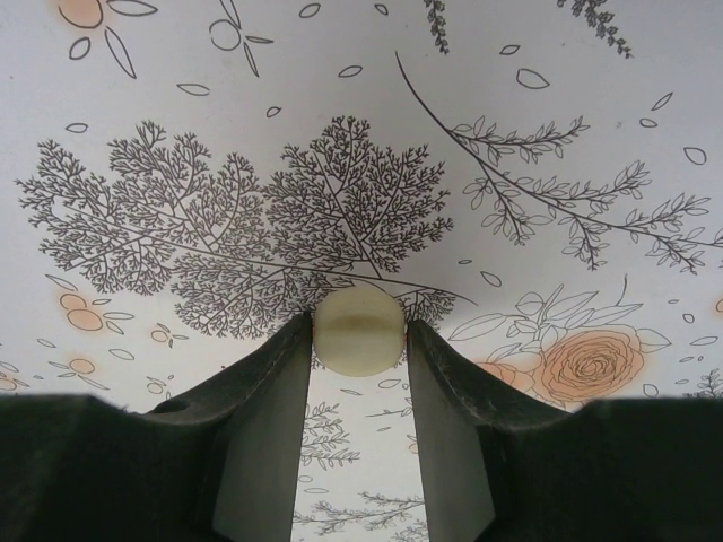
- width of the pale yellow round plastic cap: 28 millimetres
